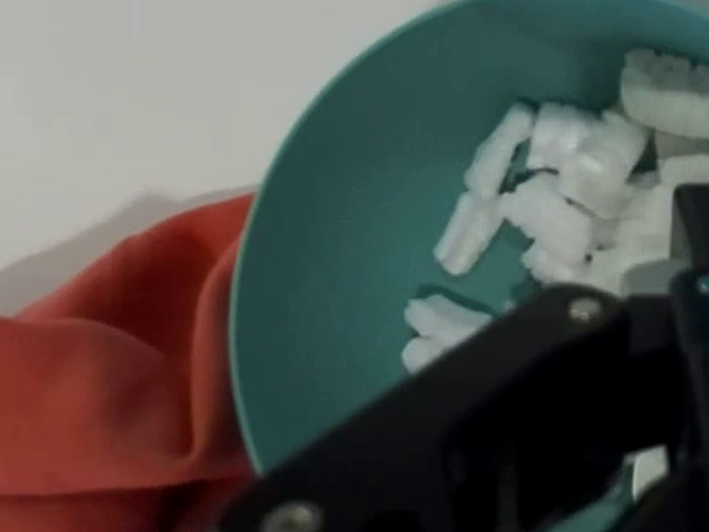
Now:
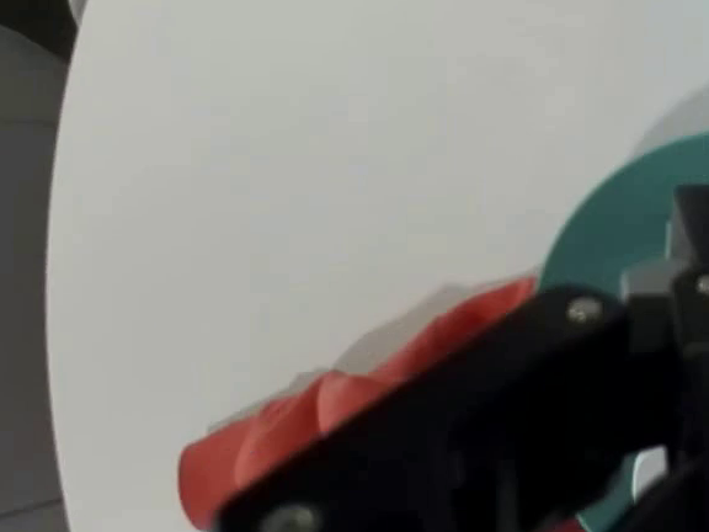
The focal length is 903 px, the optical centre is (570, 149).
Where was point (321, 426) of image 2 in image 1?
out of view
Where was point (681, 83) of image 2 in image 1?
out of view
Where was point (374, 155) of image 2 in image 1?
[45, 7]
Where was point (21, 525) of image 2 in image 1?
out of view
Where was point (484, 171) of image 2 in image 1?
[215, 38]
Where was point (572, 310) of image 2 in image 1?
on the gripper
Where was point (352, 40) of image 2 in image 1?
out of view
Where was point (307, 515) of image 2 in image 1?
on the gripper
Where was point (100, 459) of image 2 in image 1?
out of view
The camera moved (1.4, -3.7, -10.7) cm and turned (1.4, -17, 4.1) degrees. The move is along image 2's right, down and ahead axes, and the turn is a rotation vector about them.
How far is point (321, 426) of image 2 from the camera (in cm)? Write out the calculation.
Match in image 1: out of view, so can't triangulate
Depth ≈ 39.9 cm
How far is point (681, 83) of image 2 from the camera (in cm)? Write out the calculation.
Match in image 1: out of view, so can't triangulate
Depth ≈ 40.4 cm
